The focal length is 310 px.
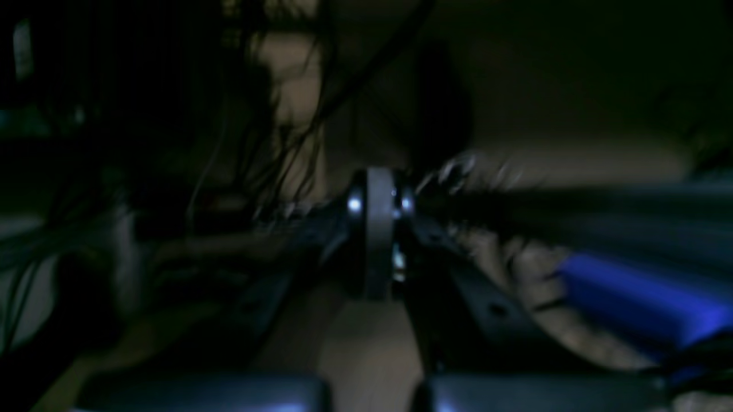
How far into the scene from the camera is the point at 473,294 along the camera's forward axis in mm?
67

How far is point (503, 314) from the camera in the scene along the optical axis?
61 millimetres

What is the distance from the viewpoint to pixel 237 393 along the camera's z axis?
0.038 metres

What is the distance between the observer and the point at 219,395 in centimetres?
3.8

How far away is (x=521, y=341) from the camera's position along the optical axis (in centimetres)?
5.5
